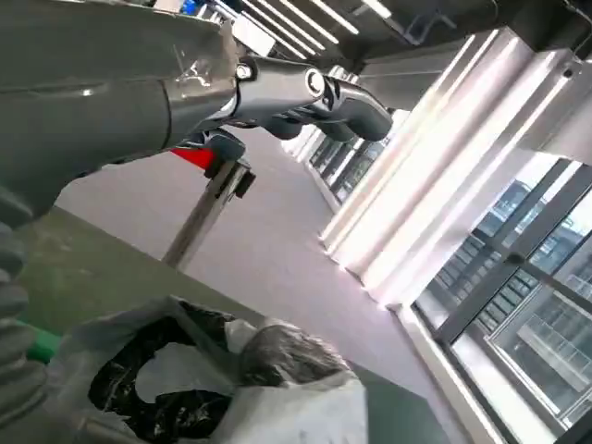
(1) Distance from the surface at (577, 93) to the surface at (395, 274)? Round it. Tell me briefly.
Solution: roughly 1.8 metres
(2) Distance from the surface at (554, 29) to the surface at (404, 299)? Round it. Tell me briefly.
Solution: roughly 2.3 metres
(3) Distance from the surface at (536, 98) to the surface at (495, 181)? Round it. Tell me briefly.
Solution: roughly 0.7 metres
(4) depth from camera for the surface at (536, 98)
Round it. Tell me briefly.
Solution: Close to 2.9 metres.
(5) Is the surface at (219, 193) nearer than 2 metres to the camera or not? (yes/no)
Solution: yes
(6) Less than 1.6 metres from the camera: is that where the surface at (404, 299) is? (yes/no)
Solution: no
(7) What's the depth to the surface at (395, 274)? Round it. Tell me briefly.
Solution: I'd say 3.2 metres.
